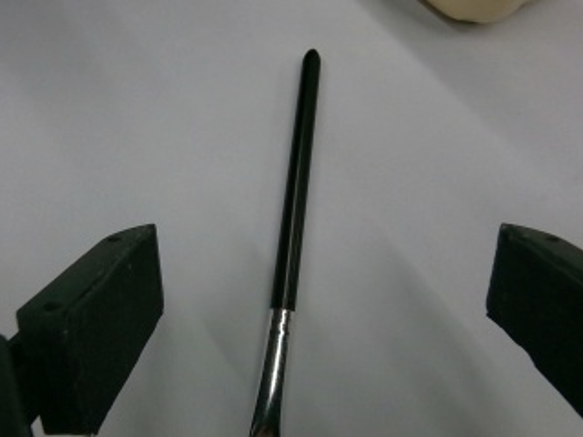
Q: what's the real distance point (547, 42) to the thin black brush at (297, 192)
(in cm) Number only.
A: 13.7
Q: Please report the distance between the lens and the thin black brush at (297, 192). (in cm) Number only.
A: 13.3
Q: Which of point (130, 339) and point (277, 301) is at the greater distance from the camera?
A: point (277, 301)
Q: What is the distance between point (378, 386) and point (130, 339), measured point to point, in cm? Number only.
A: 7.1
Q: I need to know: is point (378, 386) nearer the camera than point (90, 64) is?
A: yep
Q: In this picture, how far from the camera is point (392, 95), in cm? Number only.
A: 15.6
